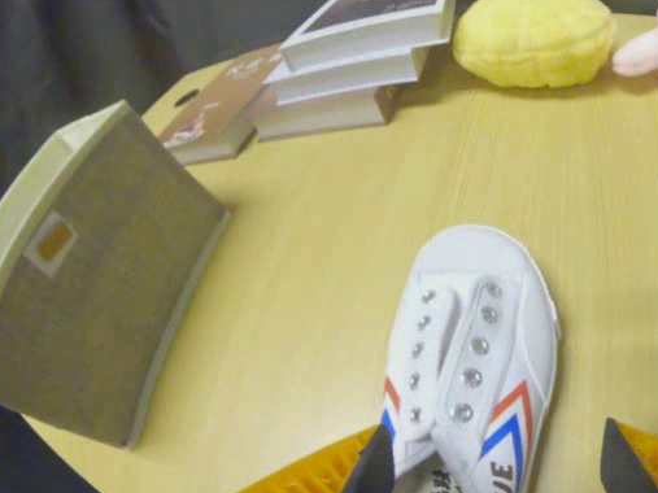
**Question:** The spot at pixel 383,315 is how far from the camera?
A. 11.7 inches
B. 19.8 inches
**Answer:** A

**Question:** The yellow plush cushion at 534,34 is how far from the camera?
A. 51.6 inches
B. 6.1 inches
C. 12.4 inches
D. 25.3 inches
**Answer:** C

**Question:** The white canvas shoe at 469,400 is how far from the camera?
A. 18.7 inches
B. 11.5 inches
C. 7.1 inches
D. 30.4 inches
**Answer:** C

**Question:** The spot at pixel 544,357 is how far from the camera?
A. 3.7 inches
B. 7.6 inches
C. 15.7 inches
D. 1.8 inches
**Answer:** B

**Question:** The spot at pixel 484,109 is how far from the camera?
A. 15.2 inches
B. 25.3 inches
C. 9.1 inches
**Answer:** A

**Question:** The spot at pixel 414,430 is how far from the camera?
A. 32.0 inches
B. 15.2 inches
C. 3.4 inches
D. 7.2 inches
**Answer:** D

